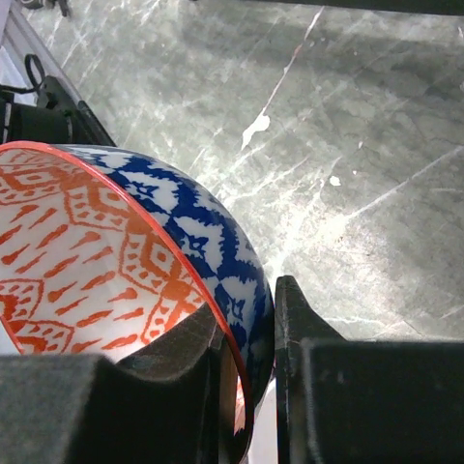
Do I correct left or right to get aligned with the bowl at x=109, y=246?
Left, that's it.
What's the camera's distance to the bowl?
172 millimeters from the camera.
